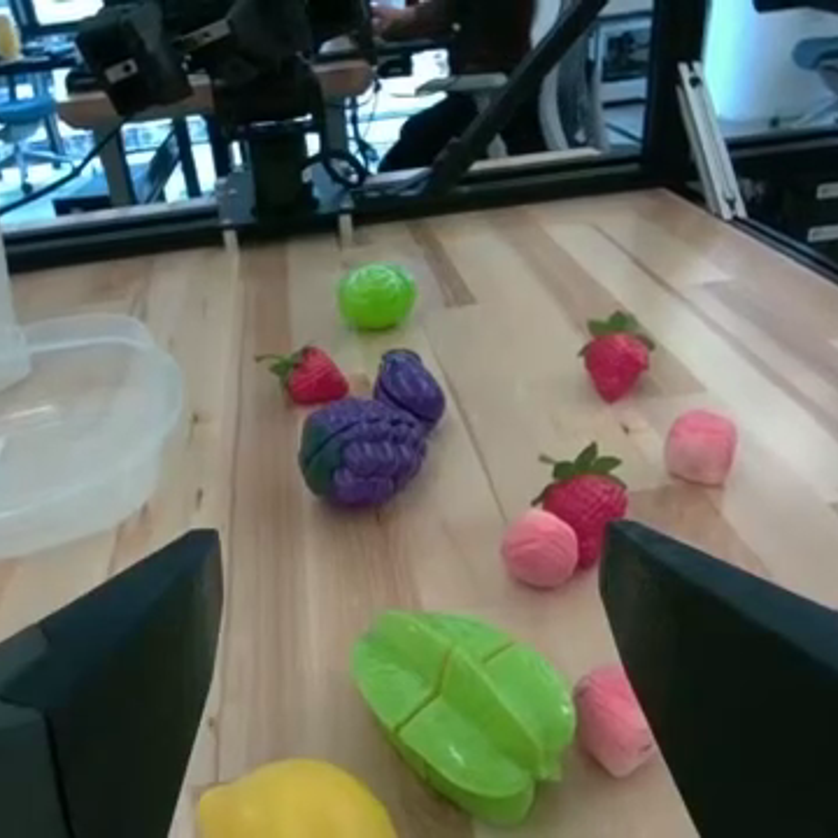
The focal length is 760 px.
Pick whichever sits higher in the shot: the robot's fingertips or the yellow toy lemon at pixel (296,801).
In the shot, the robot's fingertips appear higher than the yellow toy lemon at pixel (296,801).
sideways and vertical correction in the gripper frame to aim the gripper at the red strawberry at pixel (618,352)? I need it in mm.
To line the gripper up with the red strawberry at pixel (618,352) in its own frame, it should move 140 millimeters right and 45 millimeters down.
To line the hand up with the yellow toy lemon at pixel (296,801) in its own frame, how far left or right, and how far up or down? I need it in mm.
It's 21 millimeters left and 98 millimeters down in the gripper's frame.
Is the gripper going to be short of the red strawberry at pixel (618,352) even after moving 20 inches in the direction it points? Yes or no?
No
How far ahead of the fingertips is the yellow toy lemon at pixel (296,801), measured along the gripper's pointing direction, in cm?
Around 4.9 centimeters to go.
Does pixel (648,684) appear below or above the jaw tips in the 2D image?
Pixel (648,684) appears below the jaw tips in the 2D image.
